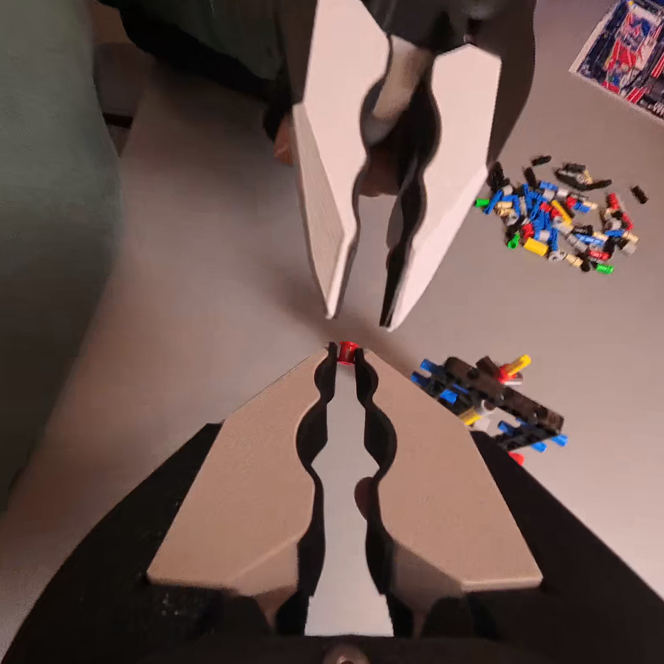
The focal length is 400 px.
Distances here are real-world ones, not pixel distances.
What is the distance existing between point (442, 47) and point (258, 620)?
18.6 centimetres

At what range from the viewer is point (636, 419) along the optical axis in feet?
0.85

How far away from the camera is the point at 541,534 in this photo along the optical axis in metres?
0.06

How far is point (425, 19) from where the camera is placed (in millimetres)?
159

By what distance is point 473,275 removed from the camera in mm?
299

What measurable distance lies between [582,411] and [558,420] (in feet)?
0.41

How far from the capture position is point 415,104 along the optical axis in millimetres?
156

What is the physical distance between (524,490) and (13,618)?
9.51 inches

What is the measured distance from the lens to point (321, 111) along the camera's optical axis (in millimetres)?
136

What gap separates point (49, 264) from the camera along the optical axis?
8.76 inches

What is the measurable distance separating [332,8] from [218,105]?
22.8 cm

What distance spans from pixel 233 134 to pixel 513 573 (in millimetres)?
345

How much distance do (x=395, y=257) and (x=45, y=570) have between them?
0.22 meters

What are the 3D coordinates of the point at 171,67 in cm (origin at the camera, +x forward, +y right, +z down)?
(35.5, -12.3, -20.1)

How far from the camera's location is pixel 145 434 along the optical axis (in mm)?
226

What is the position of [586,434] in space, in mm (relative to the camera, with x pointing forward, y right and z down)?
(252, 169, 69)

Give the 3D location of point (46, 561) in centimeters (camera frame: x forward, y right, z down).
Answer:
(19.3, -14.1, 11.6)

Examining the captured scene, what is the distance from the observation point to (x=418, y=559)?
0.06m
